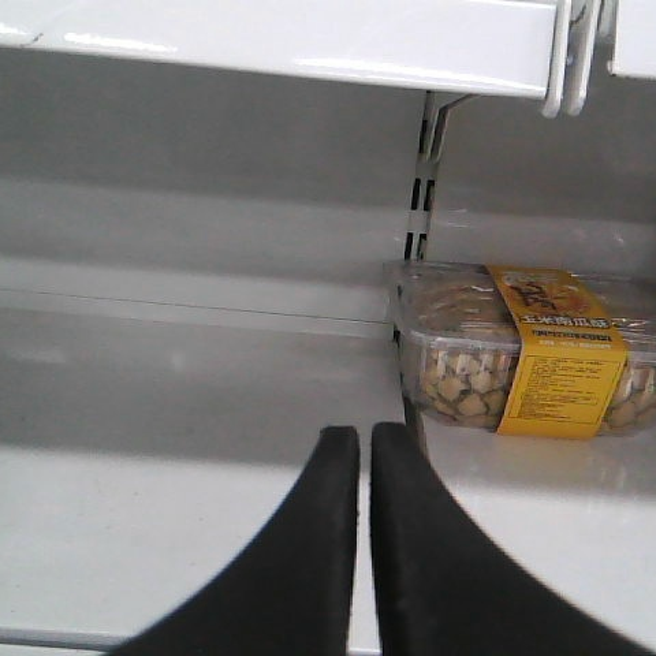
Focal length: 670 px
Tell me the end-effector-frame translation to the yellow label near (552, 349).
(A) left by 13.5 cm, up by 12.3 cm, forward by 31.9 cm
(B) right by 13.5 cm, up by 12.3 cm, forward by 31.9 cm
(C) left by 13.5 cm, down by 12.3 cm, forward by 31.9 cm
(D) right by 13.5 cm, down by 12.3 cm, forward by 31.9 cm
(D) right by 13.5 cm, down by 12.3 cm, forward by 31.9 cm
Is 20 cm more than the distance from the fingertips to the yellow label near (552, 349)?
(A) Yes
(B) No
(B) No
